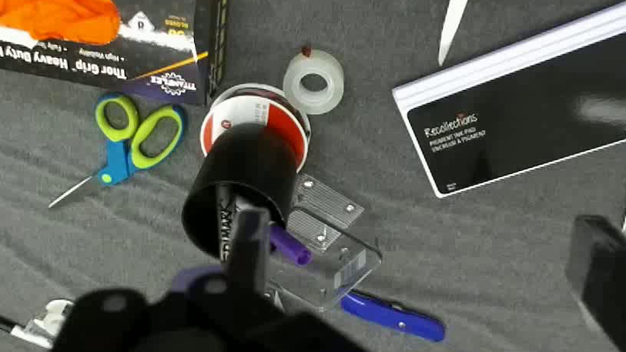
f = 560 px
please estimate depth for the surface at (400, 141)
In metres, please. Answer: The camera is 0.537 metres from the surface at (400, 141).
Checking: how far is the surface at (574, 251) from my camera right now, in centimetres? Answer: That's 16.1 centimetres.
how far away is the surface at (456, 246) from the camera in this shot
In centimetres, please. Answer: 60.3 centimetres from the camera.
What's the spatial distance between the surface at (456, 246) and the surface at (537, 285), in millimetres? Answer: Looks like 109 millimetres.
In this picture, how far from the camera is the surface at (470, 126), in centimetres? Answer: Somewhere near 51.1 centimetres.
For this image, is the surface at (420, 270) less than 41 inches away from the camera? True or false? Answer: true
